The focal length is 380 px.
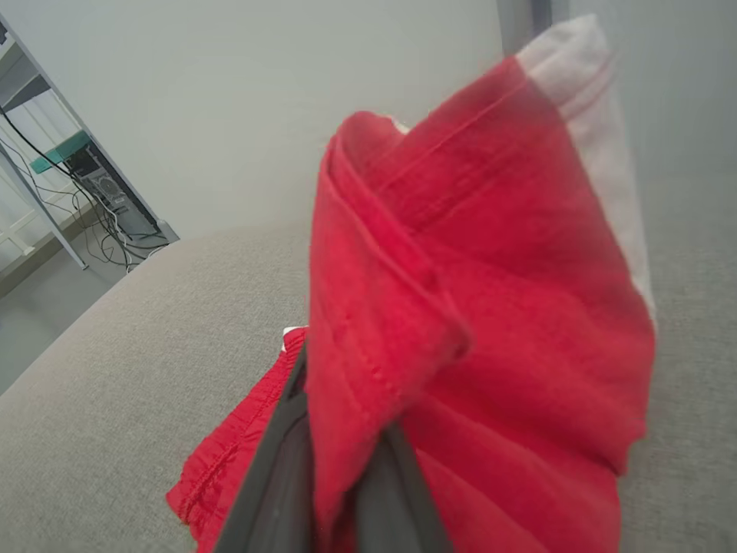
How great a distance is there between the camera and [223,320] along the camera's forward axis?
1.005ft

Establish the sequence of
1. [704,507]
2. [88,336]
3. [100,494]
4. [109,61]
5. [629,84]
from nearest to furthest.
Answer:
[704,507]
[100,494]
[88,336]
[629,84]
[109,61]

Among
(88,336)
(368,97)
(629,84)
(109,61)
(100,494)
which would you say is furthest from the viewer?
(109,61)

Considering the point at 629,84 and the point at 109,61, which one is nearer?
the point at 629,84

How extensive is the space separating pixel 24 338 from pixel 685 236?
182.1cm

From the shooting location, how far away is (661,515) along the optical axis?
125 millimetres

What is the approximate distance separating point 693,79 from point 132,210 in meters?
1.720

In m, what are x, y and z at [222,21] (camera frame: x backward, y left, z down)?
(-0.598, 0.230, -0.399)

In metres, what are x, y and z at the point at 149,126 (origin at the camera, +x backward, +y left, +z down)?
(-0.823, 0.490, -0.337)

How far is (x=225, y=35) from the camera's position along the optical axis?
0.614m

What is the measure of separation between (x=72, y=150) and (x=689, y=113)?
1720 millimetres

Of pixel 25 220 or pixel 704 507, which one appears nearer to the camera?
pixel 704 507

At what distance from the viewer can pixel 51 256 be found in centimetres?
190.0

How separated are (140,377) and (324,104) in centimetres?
51.3

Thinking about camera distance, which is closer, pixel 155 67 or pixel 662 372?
pixel 662 372

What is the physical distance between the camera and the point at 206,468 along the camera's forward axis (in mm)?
163

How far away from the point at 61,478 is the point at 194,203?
835mm

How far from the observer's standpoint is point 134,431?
23.9 cm

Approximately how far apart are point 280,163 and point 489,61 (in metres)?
0.412

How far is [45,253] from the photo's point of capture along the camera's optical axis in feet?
6.156

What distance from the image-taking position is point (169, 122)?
792 mm

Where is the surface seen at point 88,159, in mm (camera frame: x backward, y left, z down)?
(-1388, 1082, -458)

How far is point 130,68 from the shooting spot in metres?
0.732
